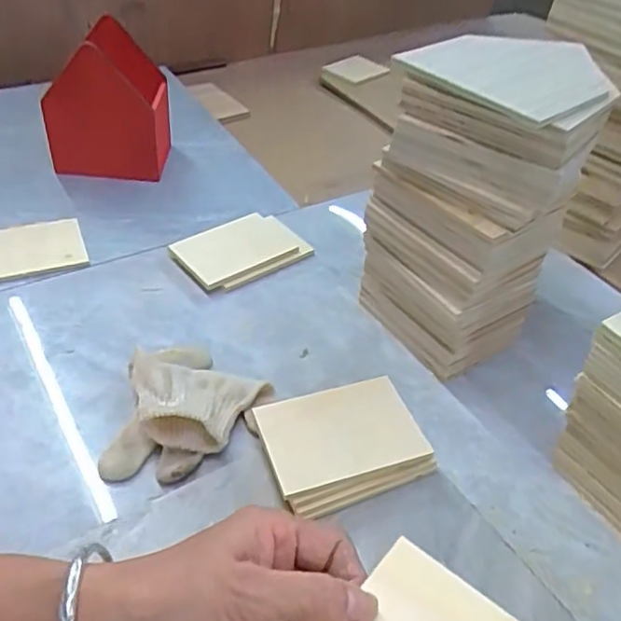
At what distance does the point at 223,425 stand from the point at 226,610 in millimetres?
218

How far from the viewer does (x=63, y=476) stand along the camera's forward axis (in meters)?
0.436

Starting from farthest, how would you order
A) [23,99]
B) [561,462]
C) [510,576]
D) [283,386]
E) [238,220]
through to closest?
[23,99]
[238,220]
[283,386]
[561,462]
[510,576]

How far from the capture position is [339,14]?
129.5cm

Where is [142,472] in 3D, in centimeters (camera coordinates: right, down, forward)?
(-11.9, 11.4, 44.4)

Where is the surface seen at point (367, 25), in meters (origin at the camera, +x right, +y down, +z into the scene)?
(0.128, -0.634, 1.405)

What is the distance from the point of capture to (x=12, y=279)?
0.584 meters

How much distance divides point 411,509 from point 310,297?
9.30 inches

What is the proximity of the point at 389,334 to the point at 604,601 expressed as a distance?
0.265 meters

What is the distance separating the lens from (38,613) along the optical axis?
25.3 cm

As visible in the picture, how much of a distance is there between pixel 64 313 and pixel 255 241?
0.195 meters

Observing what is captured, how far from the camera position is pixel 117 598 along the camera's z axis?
24.8cm

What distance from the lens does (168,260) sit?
0.623 metres

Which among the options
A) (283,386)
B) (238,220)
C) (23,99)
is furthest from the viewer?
(23,99)

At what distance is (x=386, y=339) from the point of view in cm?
57.2

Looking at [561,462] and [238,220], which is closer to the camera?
[561,462]

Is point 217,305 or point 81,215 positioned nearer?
point 217,305

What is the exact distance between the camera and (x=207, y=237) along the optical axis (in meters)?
0.643

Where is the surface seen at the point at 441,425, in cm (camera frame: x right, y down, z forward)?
(10.3, 9.1, 49.7)

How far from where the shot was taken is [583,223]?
0.625 metres

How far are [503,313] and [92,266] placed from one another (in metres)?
0.383

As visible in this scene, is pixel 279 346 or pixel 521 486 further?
pixel 279 346

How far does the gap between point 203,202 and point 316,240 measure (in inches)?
6.09
